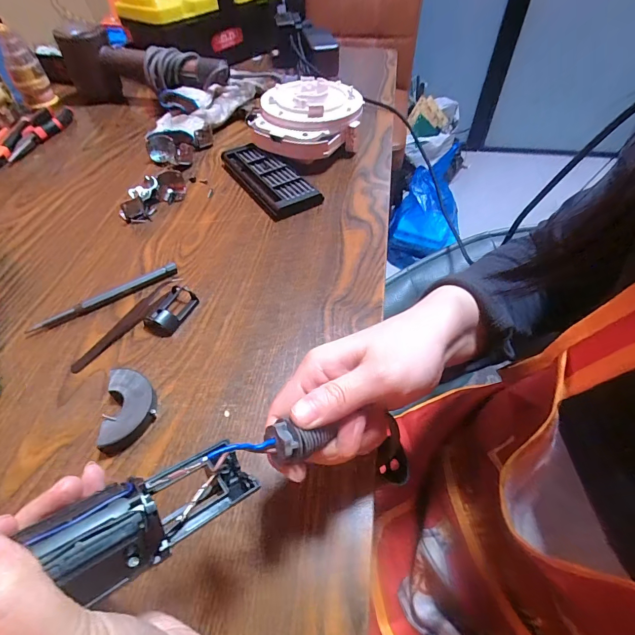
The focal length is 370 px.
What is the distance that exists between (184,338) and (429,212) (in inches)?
45.42

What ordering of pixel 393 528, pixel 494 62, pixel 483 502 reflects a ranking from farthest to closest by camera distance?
pixel 494 62 → pixel 393 528 → pixel 483 502

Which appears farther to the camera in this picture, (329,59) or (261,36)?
(261,36)

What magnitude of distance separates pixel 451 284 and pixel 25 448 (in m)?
0.322

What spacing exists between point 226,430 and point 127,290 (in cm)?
18.1

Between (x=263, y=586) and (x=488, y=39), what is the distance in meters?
2.501

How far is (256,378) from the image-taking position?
30.2 centimetres

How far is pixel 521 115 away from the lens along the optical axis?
6.344ft

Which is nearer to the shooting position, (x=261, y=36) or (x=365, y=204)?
(x=365, y=204)

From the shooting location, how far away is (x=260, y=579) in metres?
0.215

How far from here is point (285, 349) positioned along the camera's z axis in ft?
1.050

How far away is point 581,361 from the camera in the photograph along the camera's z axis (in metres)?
0.197

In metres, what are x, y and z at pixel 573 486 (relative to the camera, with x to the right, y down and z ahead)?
(0.179, 0.118, 0.260)

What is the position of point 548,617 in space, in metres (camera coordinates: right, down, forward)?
(0.176, 0.229, 0.285)

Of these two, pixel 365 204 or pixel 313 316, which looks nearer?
pixel 313 316

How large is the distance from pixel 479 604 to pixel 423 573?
0.193ft

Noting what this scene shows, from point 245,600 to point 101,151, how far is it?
23.32 inches

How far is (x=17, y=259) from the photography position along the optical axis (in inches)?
15.47

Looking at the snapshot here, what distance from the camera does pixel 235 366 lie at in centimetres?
30.9

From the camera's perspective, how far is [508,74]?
1.730 m

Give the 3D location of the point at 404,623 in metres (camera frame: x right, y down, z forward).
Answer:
(0.085, 0.296, 0.361)

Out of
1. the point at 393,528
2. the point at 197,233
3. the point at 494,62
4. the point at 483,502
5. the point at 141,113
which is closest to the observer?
the point at 483,502

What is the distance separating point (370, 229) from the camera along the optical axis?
1.391ft
